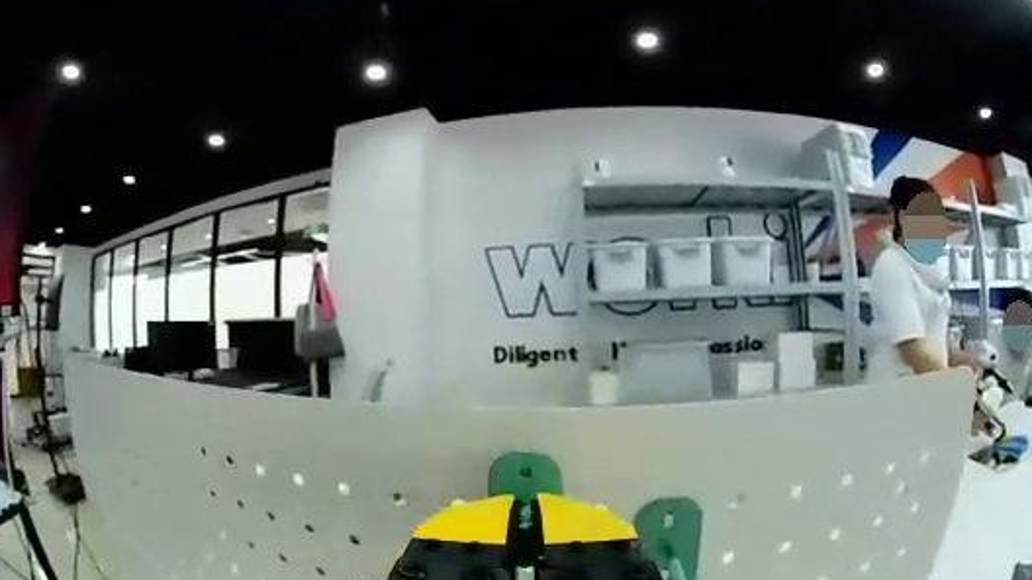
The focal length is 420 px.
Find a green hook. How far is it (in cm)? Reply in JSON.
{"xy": [523, 473], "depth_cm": 13.0}
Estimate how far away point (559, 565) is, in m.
0.075
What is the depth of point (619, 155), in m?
2.570
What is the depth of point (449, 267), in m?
2.680
